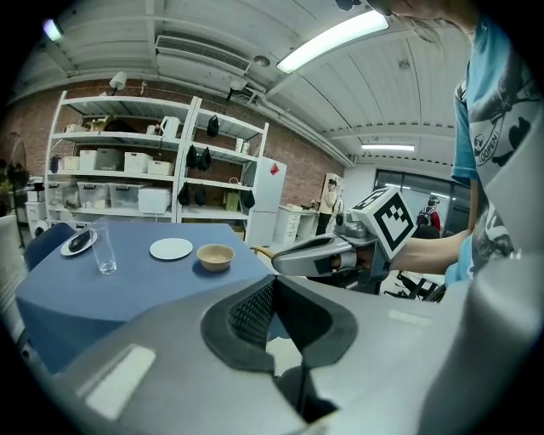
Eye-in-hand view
* **the surface at (339,160) / the surface at (270,120) distance:** 8.8 ft.
* **the surface at (339,160) depth estimate:** 12.3 ft.
* **depth order the surface at (270,120) vs the surface at (356,244) - farther:** The surface at (270,120).
* **est. distance the surface at (284,212) to the surface at (235,177):** 3.8 ft.
* **the surface at (284,212) vs the surface at (235,177) nearer:** The surface at (235,177).
* **the surface at (308,104) or the surface at (203,155) nearer camera:** The surface at (203,155).
